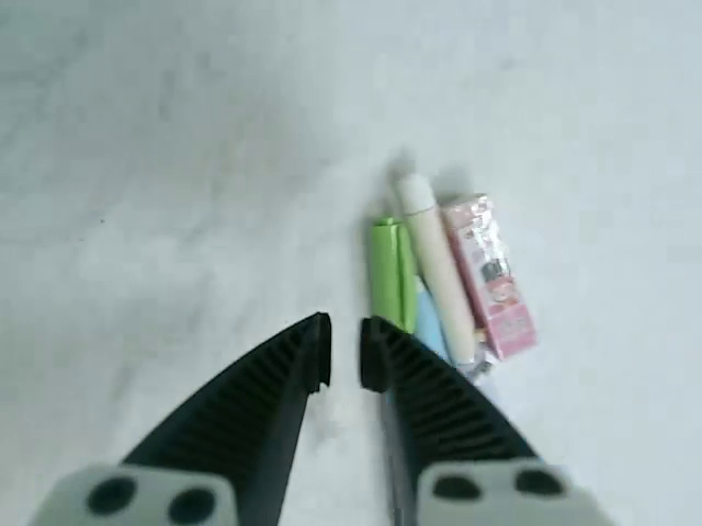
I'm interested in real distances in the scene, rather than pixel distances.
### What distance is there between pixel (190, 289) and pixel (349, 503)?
Estimated: 0.098 metres.

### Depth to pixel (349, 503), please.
About 0.184 metres.

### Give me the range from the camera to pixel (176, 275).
It's 0.164 metres away.

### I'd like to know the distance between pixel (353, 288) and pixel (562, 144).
~0.093 metres

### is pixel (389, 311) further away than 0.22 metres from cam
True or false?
False.

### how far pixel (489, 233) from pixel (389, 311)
It comes to 0.045 metres.

